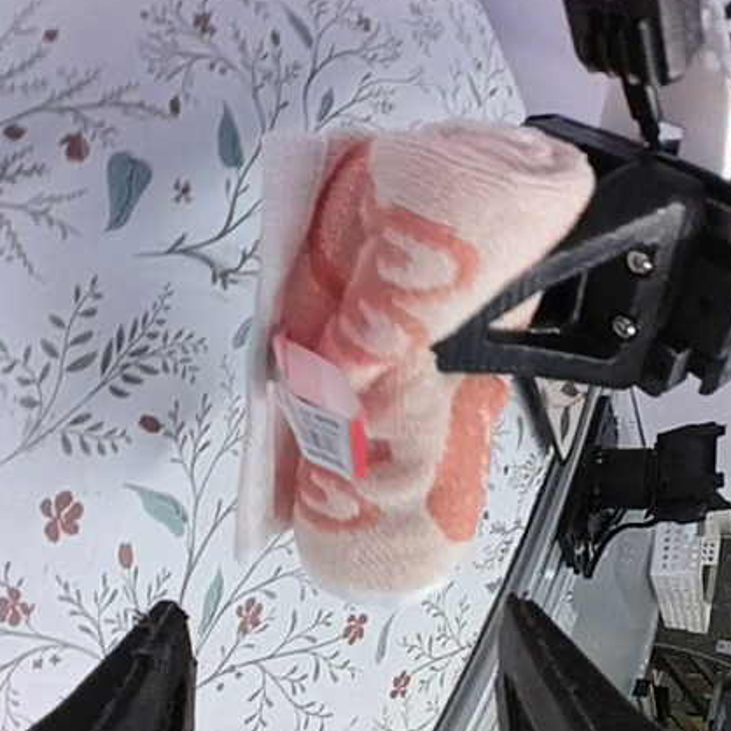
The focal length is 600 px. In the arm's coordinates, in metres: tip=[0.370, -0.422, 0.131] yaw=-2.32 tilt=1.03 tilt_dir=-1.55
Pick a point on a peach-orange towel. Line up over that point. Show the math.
Peach-orange towel: pixel (394, 233)
Where the gripper would land: (55, 535)
Error right in the picture ≈ 0.014 m
Error up in the picture ≈ 0.073 m
Picture right, in the arm's axes = (cos(yaw), sin(yaw)) = (cos(-2.32), sin(-2.32)) = (-0.681, -0.732)
Picture up, in the arm's axes = (-sin(yaw), cos(yaw)) = (0.732, -0.681)
Move = error right × picture right + error up × picture up = 0.014 × (-0.681, -0.732) + 0.073 × (0.732, -0.681) = (0.044, -0.060) m
Goal = tip + move = (0.370, -0.422) + (0.044, -0.060) = (0.414, -0.482) m
Length of the move = √(0.044² + (-0.060)²) = 0.074 m
Lined up before the move (within 0.02 m)? 0.074 ≥ 0.02, so no
